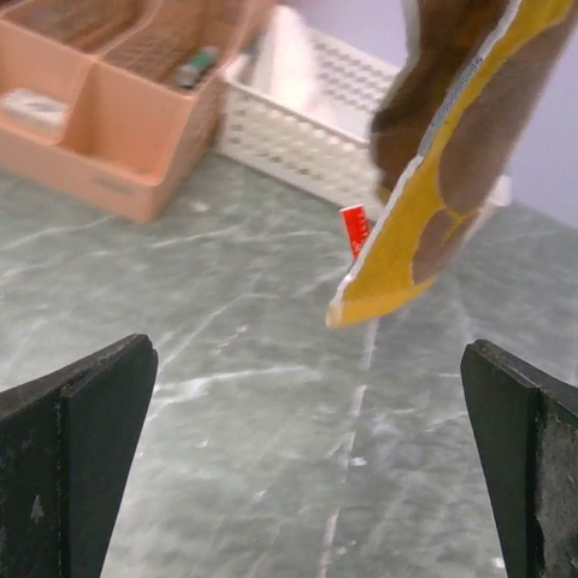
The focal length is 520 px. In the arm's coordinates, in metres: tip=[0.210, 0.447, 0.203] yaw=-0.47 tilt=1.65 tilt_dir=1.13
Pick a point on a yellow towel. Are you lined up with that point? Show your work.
Yellow towel: pixel (436, 207)
Spot straight below the gripper: (195, 563)
Error right in the picture: about 0.077 m
Error up in the picture: about 0.138 m
Picture right, in the arm's axes = (cos(yaw), sin(yaw)) = (cos(-0.47), sin(-0.47)) = (0.892, -0.453)
Picture up, in the arm's axes = (-sin(yaw), cos(yaw)) = (0.453, 0.892)
Move = error right * picture right + error up * picture up = 0.077 * (0.892, -0.453) + 0.138 * (0.453, 0.892) = (0.131, 0.088) m
Target = tip + move = (0.210, 0.447) + (0.131, 0.088) = (0.341, 0.535) m
Distance to move = sqrt(0.131^2 + 0.088^2) = 0.158 m
Lined up (within 0.02 m)? 0.158 >= 0.02, so no
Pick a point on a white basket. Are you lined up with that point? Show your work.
White basket: pixel (312, 153)
Spot straight below the gripper: (195, 563)
Error right in the picture: about 0.038 m
Error up in the picture: about 0.356 m
Picture right, in the arm's axes = (cos(yaw), sin(yaw)) = (cos(-0.47), sin(-0.47)) = (0.892, -0.453)
Picture up, in the arm's axes = (-sin(yaw), cos(yaw)) = (0.453, 0.892)
Move = error right * picture right + error up * picture up = 0.038 * (0.892, -0.453) + 0.356 * (0.453, 0.892) = (0.195, 0.300) m
Target = tip + move = (0.210, 0.447) + (0.195, 0.300) = (0.405, 0.747) m
Distance to move = sqrt(0.195^2 + 0.300^2) = 0.358 m
Lined up (within 0.02 m)? 0.358 >= 0.02, so no
